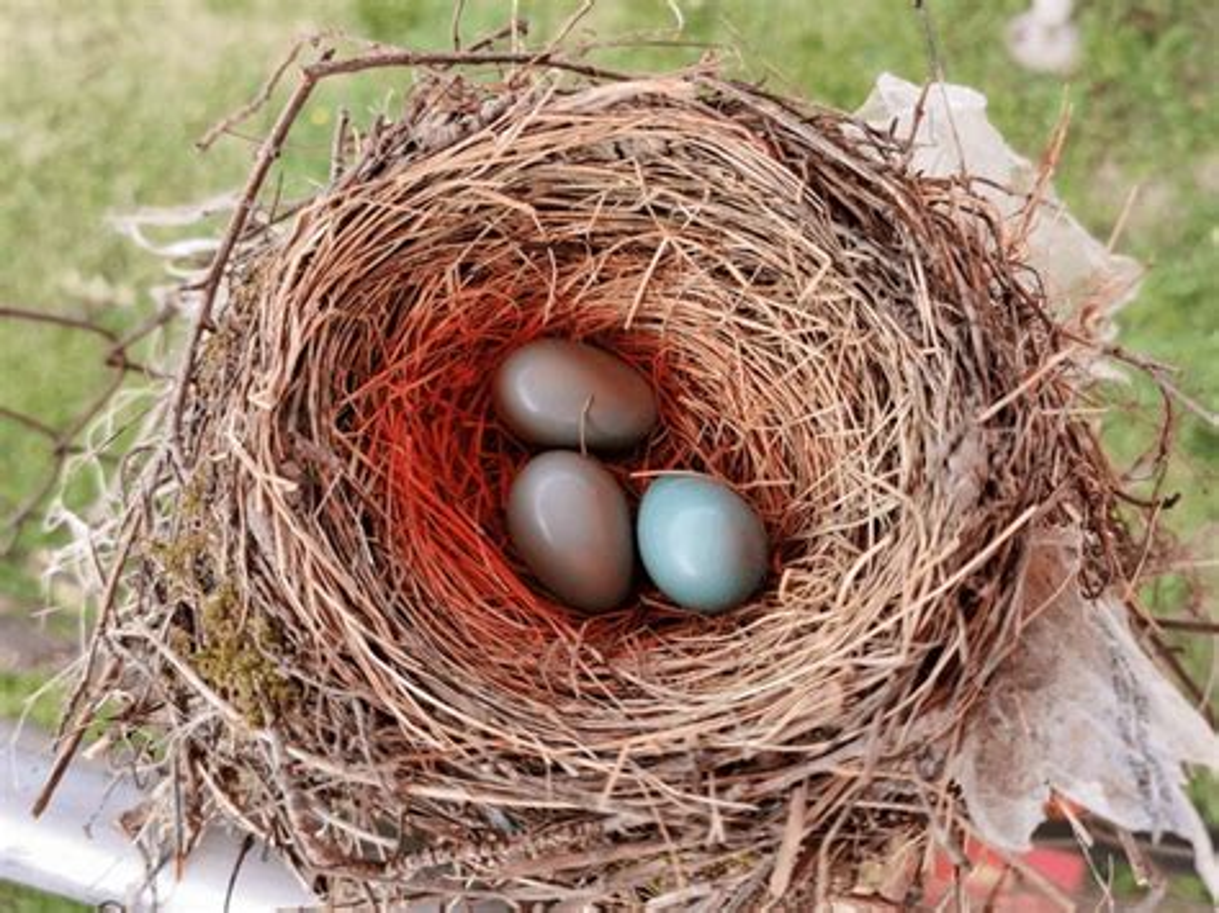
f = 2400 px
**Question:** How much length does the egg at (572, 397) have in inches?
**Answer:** 1.1 in.

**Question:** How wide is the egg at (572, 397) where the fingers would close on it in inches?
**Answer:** 0.7 in.

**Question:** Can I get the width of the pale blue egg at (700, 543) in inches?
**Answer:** 0.8 in.

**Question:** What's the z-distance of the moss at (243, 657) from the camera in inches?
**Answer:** 14.2 in.

